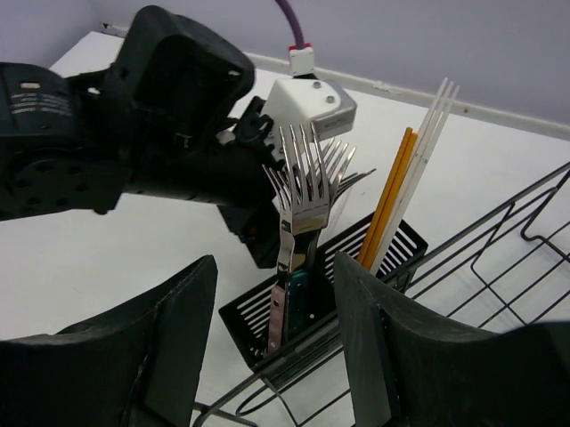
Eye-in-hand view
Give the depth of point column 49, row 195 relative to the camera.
Point column 49, row 195 is at a depth of 19.4cm.

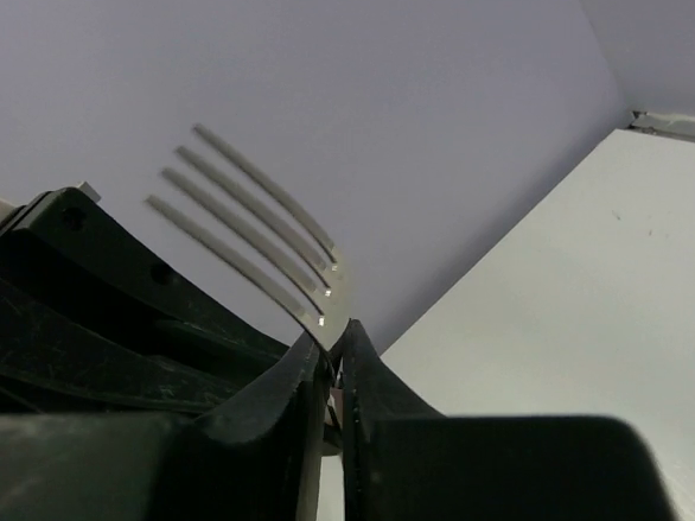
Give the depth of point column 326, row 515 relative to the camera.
Point column 326, row 515 is at a depth of 8.5cm.

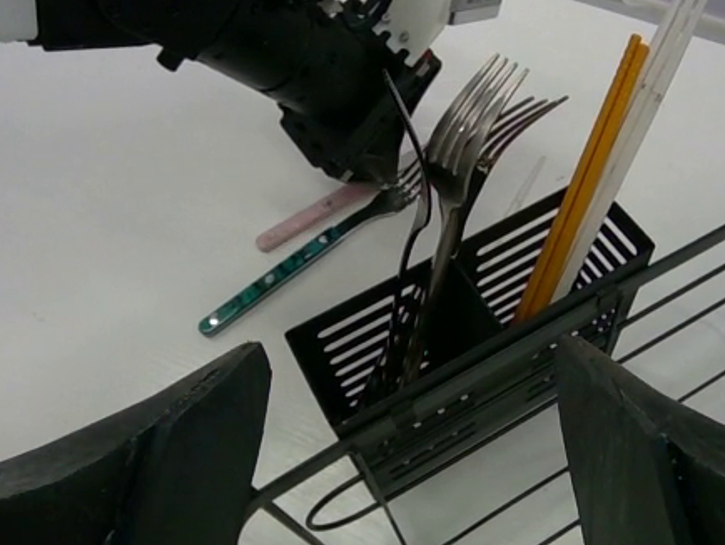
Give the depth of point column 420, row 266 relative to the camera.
Point column 420, row 266 is at a depth of 27.7cm.

